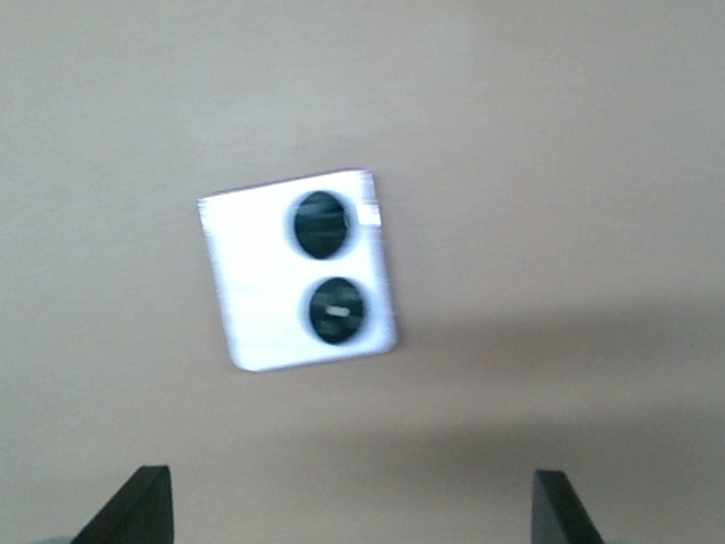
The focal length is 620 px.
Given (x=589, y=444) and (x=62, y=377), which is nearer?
(x=589, y=444)

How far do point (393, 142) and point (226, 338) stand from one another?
4.94 inches

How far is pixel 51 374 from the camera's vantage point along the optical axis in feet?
1.045

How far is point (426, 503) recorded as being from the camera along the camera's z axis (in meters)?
0.302

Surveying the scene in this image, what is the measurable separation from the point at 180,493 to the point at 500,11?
283mm

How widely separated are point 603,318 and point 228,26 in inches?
8.97

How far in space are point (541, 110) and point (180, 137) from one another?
17.4cm

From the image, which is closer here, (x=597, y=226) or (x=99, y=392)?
(x=597, y=226)

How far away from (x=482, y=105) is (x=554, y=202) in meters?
0.057

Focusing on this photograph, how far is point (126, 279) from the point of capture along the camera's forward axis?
311 millimetres

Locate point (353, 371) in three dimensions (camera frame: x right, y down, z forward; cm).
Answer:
(-0.4, 4.8, 30.2)

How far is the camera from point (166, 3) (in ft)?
0.982

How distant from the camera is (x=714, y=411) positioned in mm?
284

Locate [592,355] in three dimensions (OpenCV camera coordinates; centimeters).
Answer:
(11.0, 4.0, 28.9)

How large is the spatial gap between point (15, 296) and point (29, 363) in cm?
3.4

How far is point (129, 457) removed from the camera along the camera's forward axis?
12.49 inches

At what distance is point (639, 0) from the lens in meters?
0.275

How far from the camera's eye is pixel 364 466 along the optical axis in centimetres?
30.4

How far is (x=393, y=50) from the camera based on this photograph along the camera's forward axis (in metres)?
0.289

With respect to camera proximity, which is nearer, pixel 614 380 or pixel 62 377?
pixel 614 380

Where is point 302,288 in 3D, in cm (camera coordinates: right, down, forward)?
(-2.8, 0.8, 29.9)
